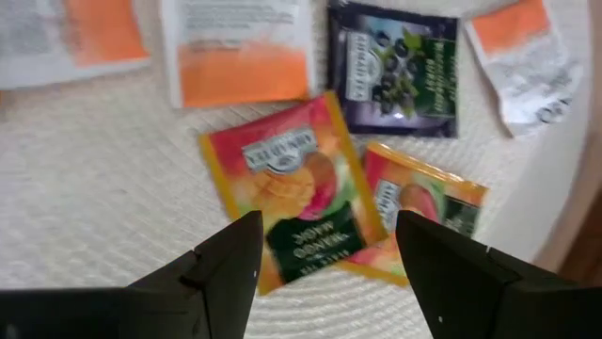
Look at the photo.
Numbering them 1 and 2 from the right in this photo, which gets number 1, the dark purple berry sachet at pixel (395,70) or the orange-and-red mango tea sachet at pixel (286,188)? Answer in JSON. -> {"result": "the dark purple berry sachet"}
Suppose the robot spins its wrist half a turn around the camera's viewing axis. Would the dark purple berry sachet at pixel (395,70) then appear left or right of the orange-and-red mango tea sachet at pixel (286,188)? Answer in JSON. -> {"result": "left"}
